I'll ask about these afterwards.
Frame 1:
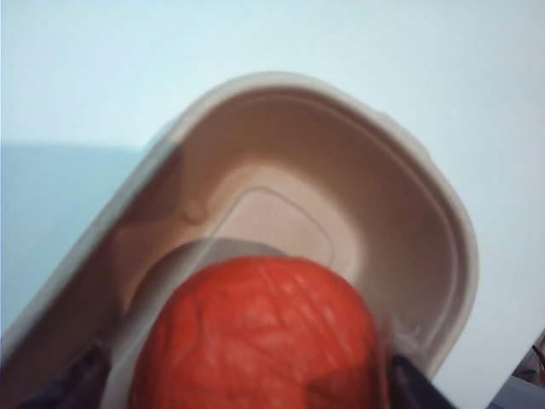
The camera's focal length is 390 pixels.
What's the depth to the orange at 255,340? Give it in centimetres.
about 8.9 cm
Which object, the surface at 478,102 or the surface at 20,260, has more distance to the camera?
the surface at 478,102
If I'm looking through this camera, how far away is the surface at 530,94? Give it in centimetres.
about 19.4 cm
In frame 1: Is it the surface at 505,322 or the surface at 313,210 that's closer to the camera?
the surface at 313,210
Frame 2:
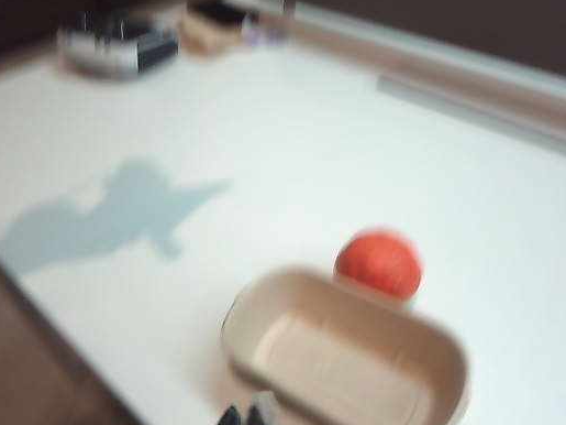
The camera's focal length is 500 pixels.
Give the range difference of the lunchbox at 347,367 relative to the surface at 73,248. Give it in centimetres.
about -13.5 cm
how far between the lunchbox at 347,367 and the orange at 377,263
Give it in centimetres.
about 9.0 cm
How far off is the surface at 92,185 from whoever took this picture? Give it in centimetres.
about 63.5 cm
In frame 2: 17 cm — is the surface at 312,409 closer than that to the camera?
no
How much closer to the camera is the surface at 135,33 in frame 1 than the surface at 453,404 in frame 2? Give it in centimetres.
20.5 cm
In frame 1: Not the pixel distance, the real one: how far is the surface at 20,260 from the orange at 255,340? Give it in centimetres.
about 9.8 cm
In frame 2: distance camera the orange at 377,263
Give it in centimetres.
about 41.8 cm
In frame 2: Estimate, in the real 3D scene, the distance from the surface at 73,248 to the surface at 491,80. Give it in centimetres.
about 64.2 cm
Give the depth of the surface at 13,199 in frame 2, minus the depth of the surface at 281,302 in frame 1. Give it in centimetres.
52.9 cm
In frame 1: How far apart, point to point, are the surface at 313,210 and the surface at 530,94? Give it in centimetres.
about 12.8 cm
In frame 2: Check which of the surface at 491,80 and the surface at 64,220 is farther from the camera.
the surface at 491,80
